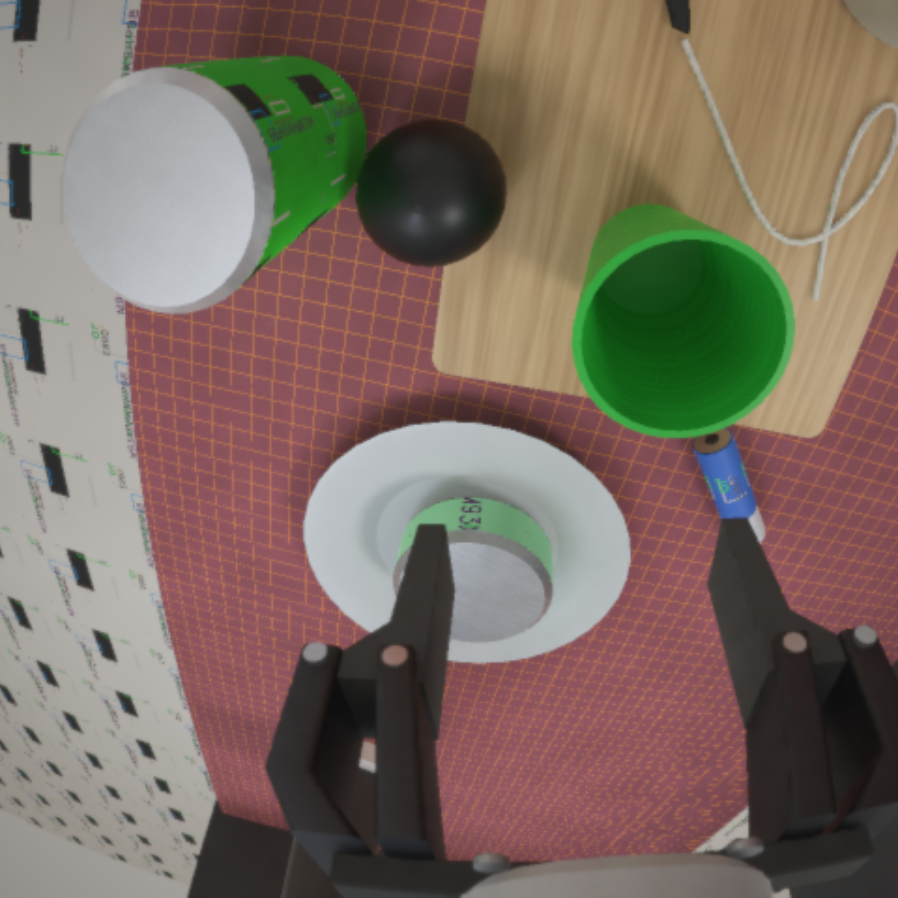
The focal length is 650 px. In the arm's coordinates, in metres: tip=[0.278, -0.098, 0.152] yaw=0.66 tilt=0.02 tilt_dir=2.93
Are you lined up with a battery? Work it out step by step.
Battery: at (728, 477)
Going straight down, the gripper lands at: (565, 301)
Gap right in the picture ≈ 0.081 m
Gap up in the picture ≈ -0.083 m
Picture right, in the arm's axes = (cos(yaw), sin(yaw)) = (cos(0.66), sin(0.66)) = (0.790, 0.613)
Picture up, in the arm's axes = (-sin(yaw), cos(yaw)) = (-0.613, 0.790)
Move = gap right * picture right + gap up * picture up = 0.081 * (0.790, 0.613) + (-0.083) * (-0.613, 0.790) = (0.115, -0.016) m
Target = tip + move = (0.278, -0.098) + (0.115, -0.016) = (0.393, -0.114) m
Distance to move = sqrt(0.115^2 + (-0.016)^2) = 0.116 m
Lined up (within 0.02 m)? 0.116 >= 0.02, so no
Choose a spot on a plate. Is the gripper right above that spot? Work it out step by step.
Plate: at (466, 466)
Going straight down, the gripper lands at: (565, 301)
Gap right in the picture ≈ -0.049 m
Gap up in the picture ≈ -0.085 m
Picture right, in the arm's axes = (cos(yaw), sin(yaw)) = (cos(0.66), sin(0.66)) = (0.790, 0.613)
Picture up, in the arm's axes = (-sin(yaw), cos(yaw)) = (-0.613, 0.790)
Move = gap right * picture right + gap up * picture up = -0.049 * (0.790, 0.613) + (-0.085) * (-0.613, 0.790) = (0.013, -0.097) m
Target = tip + move = (0.278, -0.098) + (0.013, -0.097) = (0.291, -0.195) m
Distance to move = sqrt(0.013^2 + (-0.097)^2) = 0.098 m
Lined up (within 0.02 m)? 0.098 >= 0.02, so no
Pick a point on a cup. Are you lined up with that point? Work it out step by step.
Cup: at (678, 324)
Going straight down, the gripper lands at: (565, 301)
Gap right in the picture ≈ 0.048 m
Gap up in the picture ≈ -0.004 m
Picture right, in the arm's axes = (cos(yaw), sin(yaw)) = (cos(0.66), sin(0.66)) = (0.790, 0.613)
Picture up, in the arm's axes = (-sin(yaw), cos(yaw)) = (-0.613, 0.790)
Move = gap right * picture right + gap up * picture up = 0.048 * (0.790, 0.613) + (-0.004) * (-0.613, 0.790) = (0.040, 0.026) m
Target = tip + move = (0.278, -0.098) + (0.040, 0.026) = (0.318, -0.072) m
Distance to move = sqrt(0.040^2 + 0.026^2) = 0.048 m
Lined up (within 0.02 m)? 0.048 >= 0.02, so no
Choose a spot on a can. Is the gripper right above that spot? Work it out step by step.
Can: at (489, 565)
Going straight down, the gripper lands at: (565, 301)
Gap right in the picture ≈ -0.038 m
Gap up in the picture ≈ -0.122 m
Picture right, in the arm's axes = (cos(yaw), sin(yaw)) = (cos(0.66), sin(0.66)) = (0.790, 0.613)
Picture up, in the arm's axes = (-sin(yaw), cos(yaw)) = (-0.613, 0.790)
Move = gap right * picture right + gap up * picture up = -0.038 * (0.790, 0.613) + (-0.122) * (-0.613, 0.790) = (0.045, -0.120) m
Target = tip + move = (0.278, -0.098) + (0.045, -0.120) = (0.323, -0.218) m
Distance to move = sqrt(0.045^2 + (-0.120)^2) = 0.128 m
Lined up (within 0.02 m)? 0.128 >= 0.02, so no
